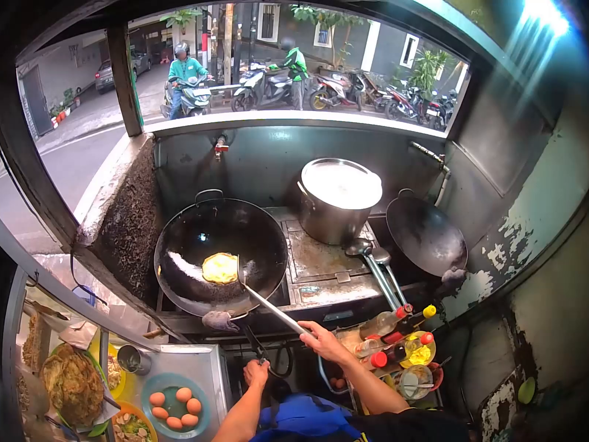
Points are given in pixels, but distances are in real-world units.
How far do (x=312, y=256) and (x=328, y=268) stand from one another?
84 mm

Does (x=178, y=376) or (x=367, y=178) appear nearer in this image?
(x=178, y=376)

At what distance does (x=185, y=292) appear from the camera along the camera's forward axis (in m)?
0.684

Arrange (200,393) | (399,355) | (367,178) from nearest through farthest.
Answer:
(200,393), (399,355), (367,178)

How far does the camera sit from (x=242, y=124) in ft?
2.848

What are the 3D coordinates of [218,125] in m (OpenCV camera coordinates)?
(-0.314, -0.404, 0.850)

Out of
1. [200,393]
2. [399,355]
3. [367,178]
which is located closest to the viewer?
[200,393]

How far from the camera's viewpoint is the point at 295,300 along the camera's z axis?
2.453 feet

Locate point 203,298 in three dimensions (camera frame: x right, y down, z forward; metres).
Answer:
(-0.312, 0.263, 0.699)

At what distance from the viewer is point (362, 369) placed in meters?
0.402

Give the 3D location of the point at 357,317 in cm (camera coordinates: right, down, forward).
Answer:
(27.2, 40.7, 87.6)

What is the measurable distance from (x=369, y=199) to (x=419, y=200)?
0.436 m

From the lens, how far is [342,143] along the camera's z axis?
0.981 metres

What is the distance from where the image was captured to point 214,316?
0.560 metres

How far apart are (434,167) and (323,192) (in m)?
0.845

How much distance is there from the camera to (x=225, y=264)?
0.831m

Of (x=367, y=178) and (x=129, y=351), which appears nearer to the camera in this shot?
(x=129, y=351)

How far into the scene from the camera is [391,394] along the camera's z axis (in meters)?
0.333

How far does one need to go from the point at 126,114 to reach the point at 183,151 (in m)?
0.307

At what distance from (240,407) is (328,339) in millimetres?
282

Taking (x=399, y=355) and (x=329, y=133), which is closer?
(x=399, y=355)

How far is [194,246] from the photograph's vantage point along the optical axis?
0.813 m

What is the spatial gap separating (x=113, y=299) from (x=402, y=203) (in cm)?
234.2
